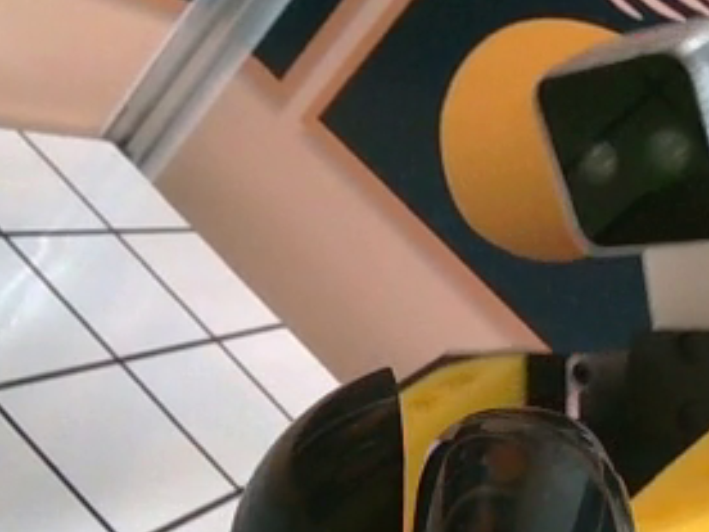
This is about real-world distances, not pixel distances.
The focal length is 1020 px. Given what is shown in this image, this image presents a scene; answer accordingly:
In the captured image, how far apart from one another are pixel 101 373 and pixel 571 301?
0.352m

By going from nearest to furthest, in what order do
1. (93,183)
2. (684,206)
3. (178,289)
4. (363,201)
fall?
(684,206) → (178,289) → (93,183) → (363,201)

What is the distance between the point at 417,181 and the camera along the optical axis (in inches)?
31.33

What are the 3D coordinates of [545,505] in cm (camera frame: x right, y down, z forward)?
(1.6, 2.0, 8.2)

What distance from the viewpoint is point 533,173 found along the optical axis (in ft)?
2.489

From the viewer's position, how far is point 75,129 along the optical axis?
0.834 metres

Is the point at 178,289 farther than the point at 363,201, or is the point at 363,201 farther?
the point at 363,201

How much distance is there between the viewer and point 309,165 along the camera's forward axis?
2.725 ft

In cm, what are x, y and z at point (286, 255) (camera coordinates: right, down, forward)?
(-5.2, -0.7, 83.9)

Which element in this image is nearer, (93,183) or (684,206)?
(684,206)

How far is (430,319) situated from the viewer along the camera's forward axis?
2.603 feet

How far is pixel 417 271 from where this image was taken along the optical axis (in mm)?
797

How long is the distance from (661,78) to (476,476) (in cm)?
12.6

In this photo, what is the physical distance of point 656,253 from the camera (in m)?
0.213

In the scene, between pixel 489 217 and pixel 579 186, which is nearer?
pixel 579 186

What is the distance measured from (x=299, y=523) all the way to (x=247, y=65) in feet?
2.328

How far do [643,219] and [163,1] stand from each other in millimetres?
653

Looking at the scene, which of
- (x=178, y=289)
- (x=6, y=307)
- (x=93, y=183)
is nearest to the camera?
(x=6, y=307)

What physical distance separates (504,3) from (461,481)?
2.348 ft

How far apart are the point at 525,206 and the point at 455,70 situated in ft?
0.378

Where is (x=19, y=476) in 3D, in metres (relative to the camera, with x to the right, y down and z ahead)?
(-0.144, 0.092, 0.459)

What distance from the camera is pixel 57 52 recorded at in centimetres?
75.5

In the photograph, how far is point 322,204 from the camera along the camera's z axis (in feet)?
2.714
